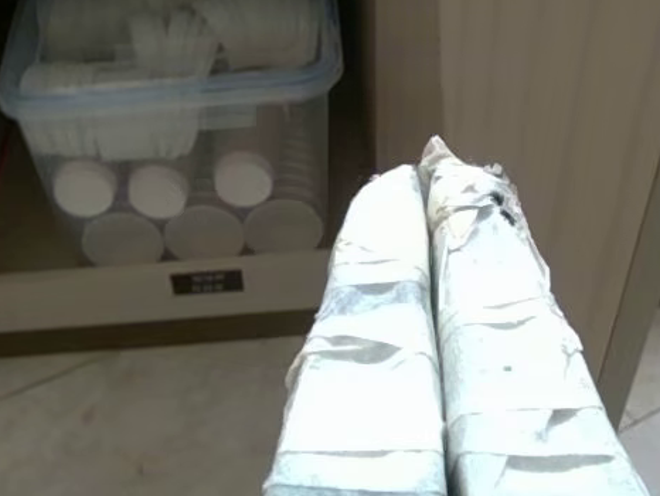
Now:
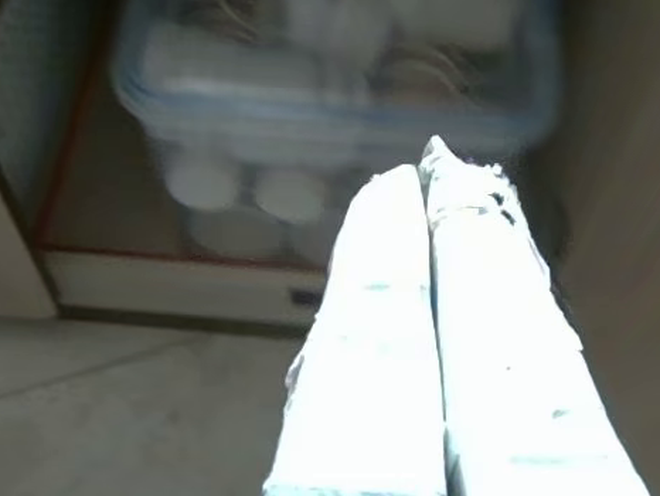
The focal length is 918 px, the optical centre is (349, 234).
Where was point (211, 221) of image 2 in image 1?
[96, 227]
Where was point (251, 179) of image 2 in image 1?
[123, 180]
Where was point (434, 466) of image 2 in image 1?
on the gripper
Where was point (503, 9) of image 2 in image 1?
[301, 29]
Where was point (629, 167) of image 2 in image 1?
[383, 76]
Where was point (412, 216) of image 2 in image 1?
on the gripper
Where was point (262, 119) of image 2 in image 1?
[115, 106]
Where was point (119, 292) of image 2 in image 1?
[29, 312]
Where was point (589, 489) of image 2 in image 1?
on the gripper
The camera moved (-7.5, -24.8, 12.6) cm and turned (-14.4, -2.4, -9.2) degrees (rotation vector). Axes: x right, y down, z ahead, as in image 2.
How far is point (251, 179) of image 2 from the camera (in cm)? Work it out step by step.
Same point in image 1: (123, 180)
Lens distortion: small
Corrected for the turn = (123, 180) rotated by (14.4, 2.4, 9.2) degrees = (184, -92)
Shift in y = -92 - 179 = -271 px
Pixels from centre = -92 - 234 = -326 px
Depth = (focal length * move down - pixels from centre * move ahead) / shift = (918 * (-24.8) - (-326) * 12.6) / (-271) = (-22766.4 - (-4107.6)) / (-271) = -18658.8 / (-271) = 68.9 cm
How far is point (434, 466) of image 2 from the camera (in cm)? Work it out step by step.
Same point in image 1: it moves with the camera, so can't triangulate
Estimated depth ~ 8.1 cm
